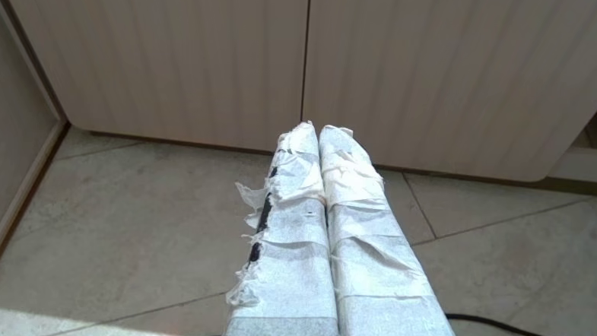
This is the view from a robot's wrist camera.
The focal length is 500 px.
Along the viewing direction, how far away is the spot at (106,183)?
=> 93.3 centimetres.
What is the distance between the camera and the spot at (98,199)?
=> 90.9 centimetres.
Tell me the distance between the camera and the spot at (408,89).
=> 75.1 centimetres.
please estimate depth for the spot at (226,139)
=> 90.9 centimetres.
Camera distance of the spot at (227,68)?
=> 76.4 centimetres.
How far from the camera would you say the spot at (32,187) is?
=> 90.4 centimetres.
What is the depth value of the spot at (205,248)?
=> 85.4 centimetres.
